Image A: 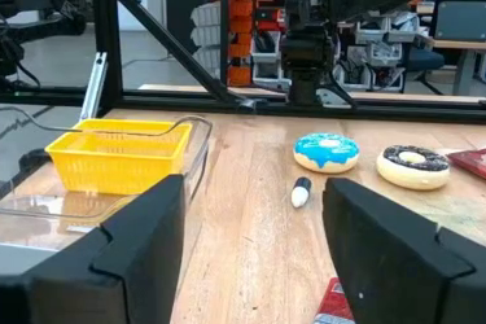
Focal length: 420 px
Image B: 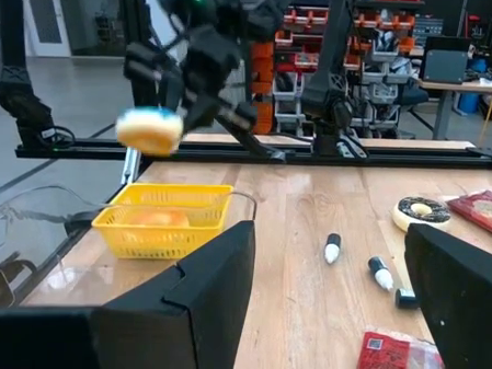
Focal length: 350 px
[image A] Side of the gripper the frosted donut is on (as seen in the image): right
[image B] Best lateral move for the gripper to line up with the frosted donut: left.
